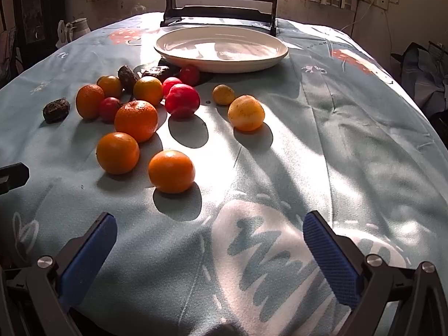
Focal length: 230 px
<question>Edge to edge, how wide is the yellow fruit at (246, 113)? Measure in cm. A rough figure will do. Leave out the unit.</question>
<answer>4</answer>
<question>Can you tell me whether the yellow fruit at (246, 113) or the empty white plate at (221, 48) is closer to the camera?</question>
<answer>yellow fruit</answer>
